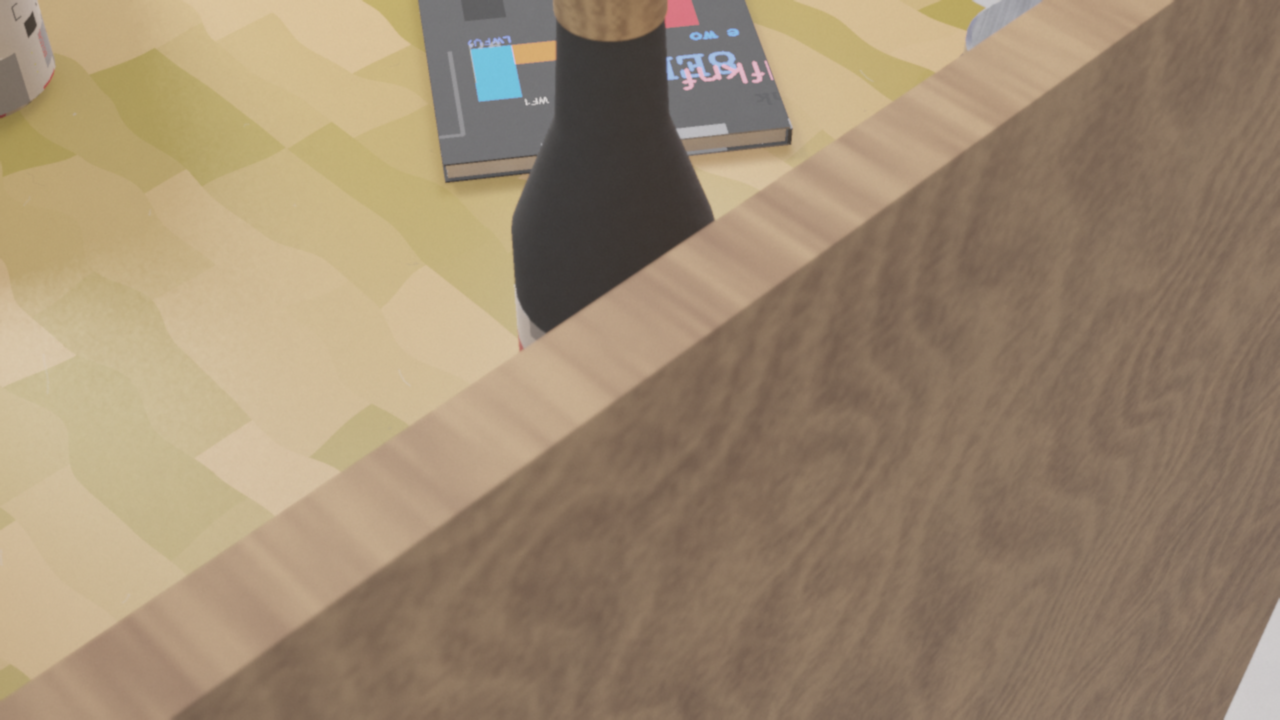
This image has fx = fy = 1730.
depth of the point at (1183, 684)
Give it in m. Format: JSON
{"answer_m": 0.832}
How far is the point at (465, 444) from me, looking through this camera, in m? Format: JSON
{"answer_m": 0.289}
how far is it the point at (597, 37) to the point at (465, 444)
Give it in m. Format: JSON
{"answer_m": 0.181}
From this vantage point, how far off is the point at (137, 558), in m? Format: JSON
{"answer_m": 0.594}
